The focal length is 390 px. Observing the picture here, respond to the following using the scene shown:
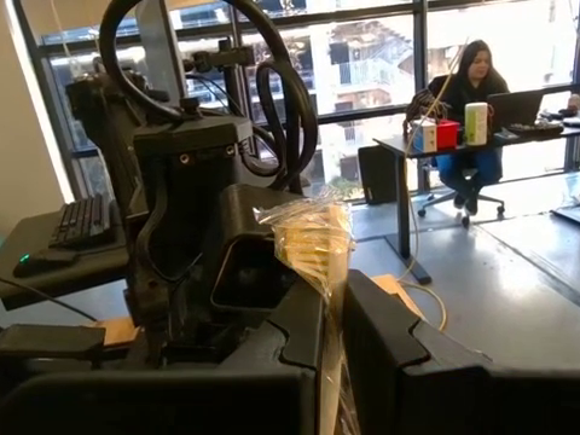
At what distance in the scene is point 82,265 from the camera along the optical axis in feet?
2.81

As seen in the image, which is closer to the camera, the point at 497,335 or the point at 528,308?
the point at 497,335

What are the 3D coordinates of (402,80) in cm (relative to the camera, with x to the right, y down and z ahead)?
(104.4, -126.4, 357.3)

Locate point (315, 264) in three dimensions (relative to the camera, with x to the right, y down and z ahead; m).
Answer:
(0.007, 0.012, 0.099)

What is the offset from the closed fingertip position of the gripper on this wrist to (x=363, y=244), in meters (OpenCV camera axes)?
(0.565, 0.195, 2.961)

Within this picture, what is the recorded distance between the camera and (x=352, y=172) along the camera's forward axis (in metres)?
3.81

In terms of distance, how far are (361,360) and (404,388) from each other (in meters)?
0.02

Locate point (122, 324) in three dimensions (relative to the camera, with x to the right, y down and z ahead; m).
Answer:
(-0.313, 0.200, 0.734)

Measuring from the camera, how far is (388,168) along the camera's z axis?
3.42 m

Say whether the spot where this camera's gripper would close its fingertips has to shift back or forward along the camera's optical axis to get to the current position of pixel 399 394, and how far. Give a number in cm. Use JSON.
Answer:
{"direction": "back", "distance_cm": 5.1}

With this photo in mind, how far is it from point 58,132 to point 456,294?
3.33 meters

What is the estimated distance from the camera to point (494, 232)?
3.00 m

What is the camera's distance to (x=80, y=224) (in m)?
1.04

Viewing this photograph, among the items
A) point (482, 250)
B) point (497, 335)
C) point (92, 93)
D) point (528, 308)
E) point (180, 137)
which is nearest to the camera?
point (180, 137)

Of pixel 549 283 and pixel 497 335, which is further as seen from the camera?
pixel 549 283

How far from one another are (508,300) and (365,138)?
205.1 cm

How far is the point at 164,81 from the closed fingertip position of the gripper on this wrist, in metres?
0.99

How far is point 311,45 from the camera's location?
343.1cm

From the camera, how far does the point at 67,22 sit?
3063mm

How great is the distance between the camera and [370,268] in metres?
2.69

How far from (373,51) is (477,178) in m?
1.49

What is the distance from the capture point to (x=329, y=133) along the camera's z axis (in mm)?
3688

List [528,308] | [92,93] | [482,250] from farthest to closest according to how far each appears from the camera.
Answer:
[482,250] → [528,308] → [92,93]

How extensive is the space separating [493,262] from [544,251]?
37.7 centimetres

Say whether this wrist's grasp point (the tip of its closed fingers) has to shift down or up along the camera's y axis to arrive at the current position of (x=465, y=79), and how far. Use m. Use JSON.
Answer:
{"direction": "up", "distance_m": 1.022}

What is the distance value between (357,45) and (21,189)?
310.4 centimetres

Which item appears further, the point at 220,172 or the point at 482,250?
the point at 482,250
